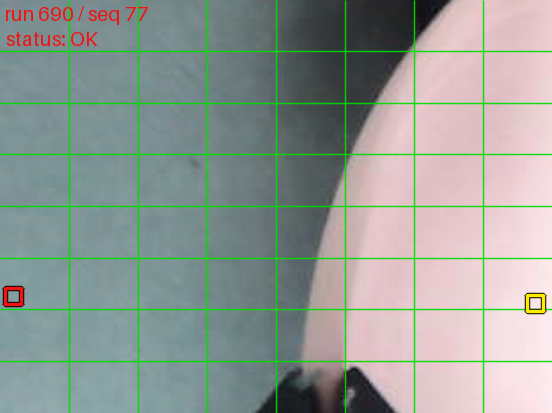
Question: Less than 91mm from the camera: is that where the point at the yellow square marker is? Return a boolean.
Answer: false

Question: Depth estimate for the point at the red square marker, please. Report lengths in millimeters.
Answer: roughly 390mm

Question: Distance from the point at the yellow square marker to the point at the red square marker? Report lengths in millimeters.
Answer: roughly 281mm

